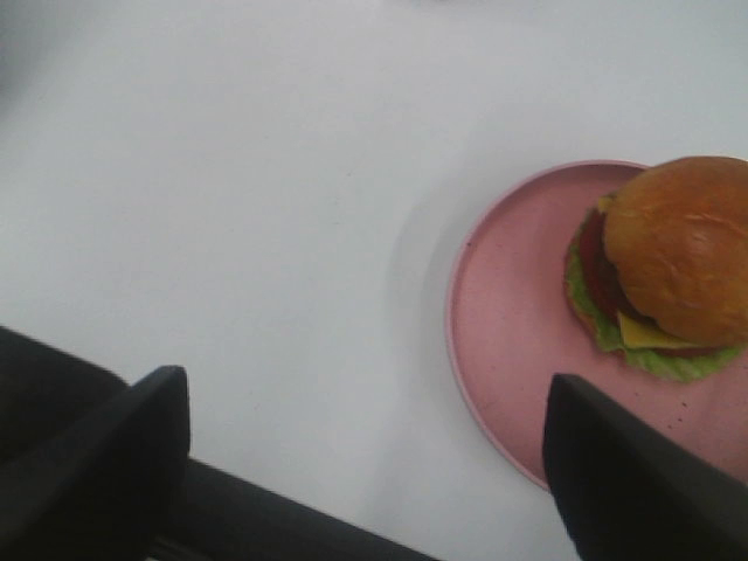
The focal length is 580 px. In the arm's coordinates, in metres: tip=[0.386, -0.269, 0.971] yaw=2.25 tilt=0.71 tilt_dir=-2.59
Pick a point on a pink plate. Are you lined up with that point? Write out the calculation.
Pink plate: pixel (514, 316)
Spot straight below the gripper: (323, 447)
Error right in the image ~ 0.108 m
Error up in the image ~ 0.072 m
Image right, in the arm's axes = (cos(yaw), sin(yaw)) = (cos(2.25), sin(2.25)) = (-0.628, 0.778)
Image up, in the arm's axes = (-sin(yaw), cos(yaw)) = (-0.778, -0.628)
Move = error right * image right + error up * image up = 0.108 * (-0.628, 0.778) + 0.072 * (-0.778, -0.628) = (-0.124, 0.039) m
Goal = tip + move = (0.386, -0.269) + (-0.124, 0.039) = (0.262, -0.230) m
Length of the move = sqrt((-0.124)**2 + 0.039**2) = 0.130 m
Lined up (within 0.02 m)? 0.130 >= 0.02, so no
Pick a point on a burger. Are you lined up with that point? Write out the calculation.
Burger: pixel (683, 247)
Spot straight below the gripper: (323, 447)
Error right in the image ~ 0.157 m
Error up in the image ~ 0.084 m
Image right, in the arm's axes = (cos(yaw), sin(yaw)) = (cos(2.25), sin(2.25)) = (-0.628, 0.778)
Image up, in the arm's axes = (-sin(yaw), cos(yaw)) = (-0.778, -0.628)
Move = error right * image right + error up * image up = 0.157 * (-0.628, 0.778) + 0.084 * (-0.778, -0.628) = (-0.164, 0.069) m
Goal = tip + move = (0.386, -0.269) + (-0.164, 0.069) = (0.222, -0.200) m
Length of the move = sqrt((-0.164)**2 + 0.069**2) = 0.178 m
Lined up (within 0.02 m)? 0.178 >= 0.02, so no
